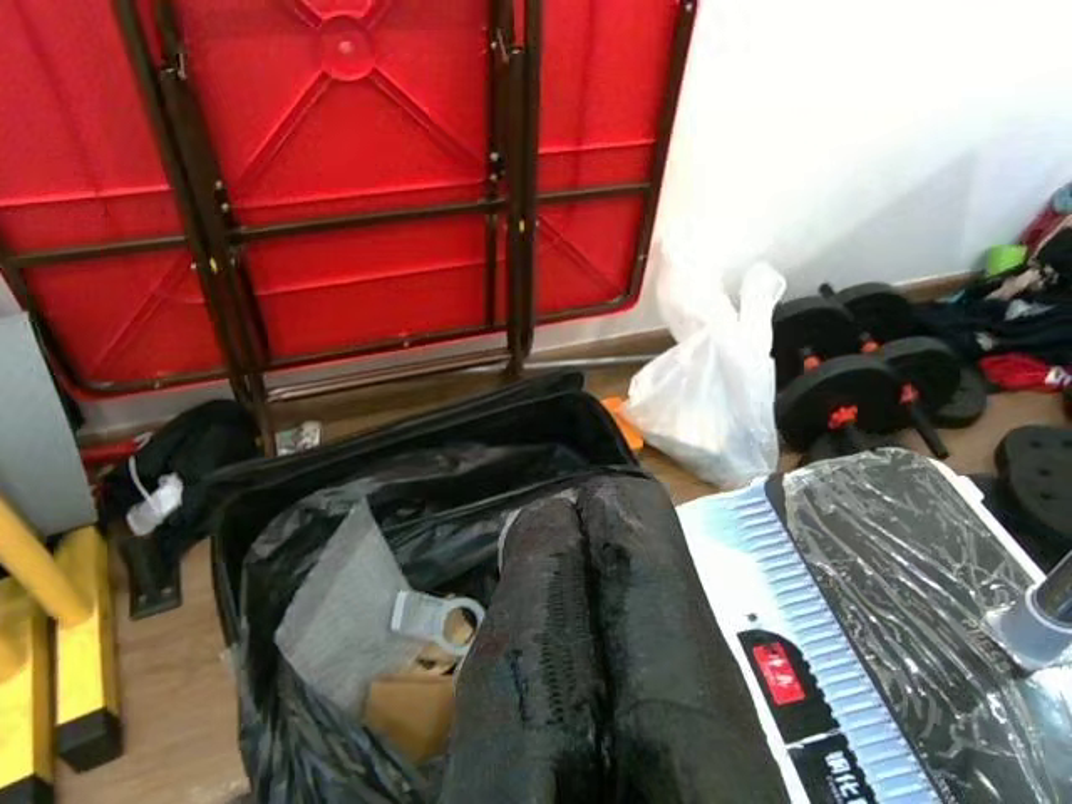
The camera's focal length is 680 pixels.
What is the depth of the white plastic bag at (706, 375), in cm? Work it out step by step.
Real size ≈ 31.8 cm
Edge pixels: (698, 474), (715, 275)
Size in pixels = sqrt((715 - 698)^2 + (474 - 275)^2) = 200 px
Distance from the camera = focal length * real size / size in pixels = 680 * 31.8 / 200 = 108.1 cm
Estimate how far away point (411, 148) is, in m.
0.835
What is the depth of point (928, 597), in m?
0.319
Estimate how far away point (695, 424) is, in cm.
109.4
